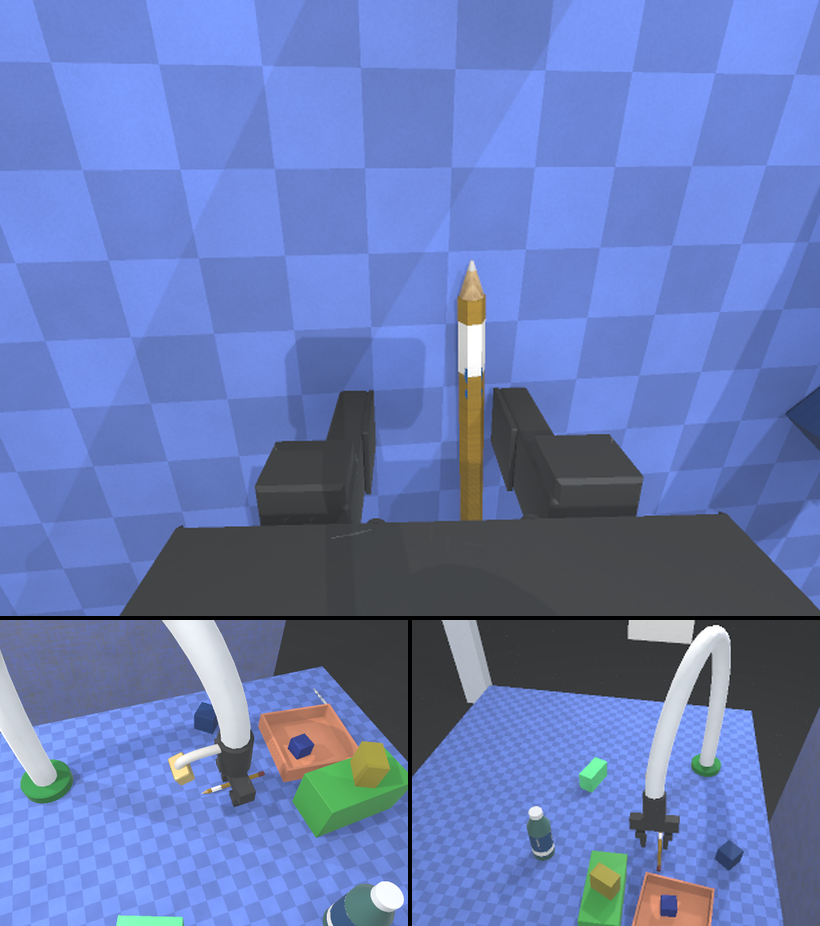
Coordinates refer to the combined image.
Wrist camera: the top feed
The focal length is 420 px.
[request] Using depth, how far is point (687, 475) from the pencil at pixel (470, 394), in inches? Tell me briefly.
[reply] Straight-line distance, point (687, 475) to the pencil at pixel (470, 394): 4.6 inches.
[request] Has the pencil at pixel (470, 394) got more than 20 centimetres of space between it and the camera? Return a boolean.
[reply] False
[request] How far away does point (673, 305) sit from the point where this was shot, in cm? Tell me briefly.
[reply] The distance from the camera to point (673, 305) is 14.9 centimetres.
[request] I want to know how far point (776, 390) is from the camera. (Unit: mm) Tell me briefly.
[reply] Measured from the camera, point (776, 390) is 170 millimetres away.
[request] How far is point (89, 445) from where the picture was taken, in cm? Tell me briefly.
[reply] The range from the camera to point (89, 445) is 14.8 centimetres.
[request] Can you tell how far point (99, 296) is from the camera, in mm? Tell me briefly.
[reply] From the lens, point (99, 296) is about 127 millimetres away.
